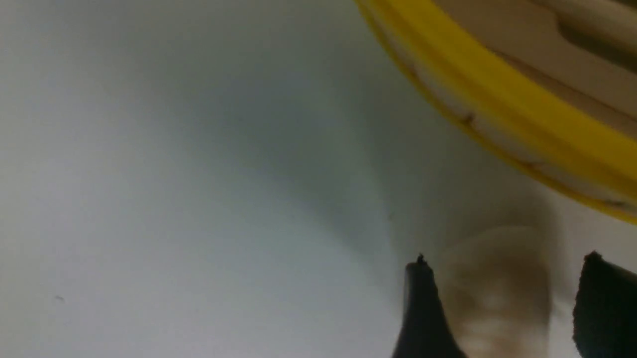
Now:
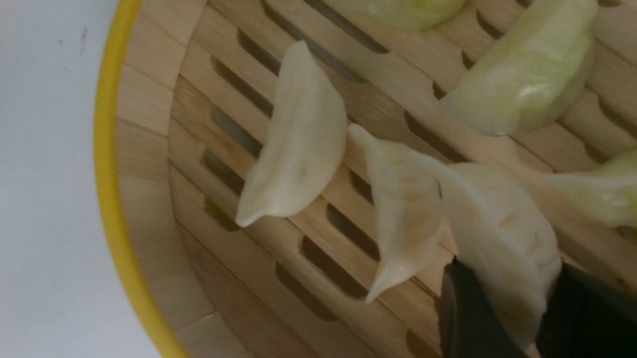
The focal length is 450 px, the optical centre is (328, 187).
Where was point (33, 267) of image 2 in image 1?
[154, 130]
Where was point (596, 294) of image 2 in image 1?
on the gripper
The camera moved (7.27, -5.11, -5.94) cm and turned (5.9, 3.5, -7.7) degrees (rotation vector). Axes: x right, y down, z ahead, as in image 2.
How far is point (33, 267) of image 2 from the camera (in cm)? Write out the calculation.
Match in image 1: (154, 130)
Lens distortion: small
With the camera's turn undone = (154, 130) rotated by (-5.9, -3.5, 7.7) degrees = (130, 151)
Parallax in y = 151 - 267 = -116 px
Pixels from centre = 151 - 187 = -36 px
Depth = (focal length * move down - pixels from centre * move ahead) / parallax = (450 * (-5.11) - (-36) * (-5.94)) / (-116) = (-2299.5 - 213.84) / (-116) = -2513.34 / (-116) = 21.7 cm
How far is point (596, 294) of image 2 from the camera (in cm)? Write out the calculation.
Match in image 1: it moves with the camera, so can't triangulate
Depth by eye ≈ 9.1 cm
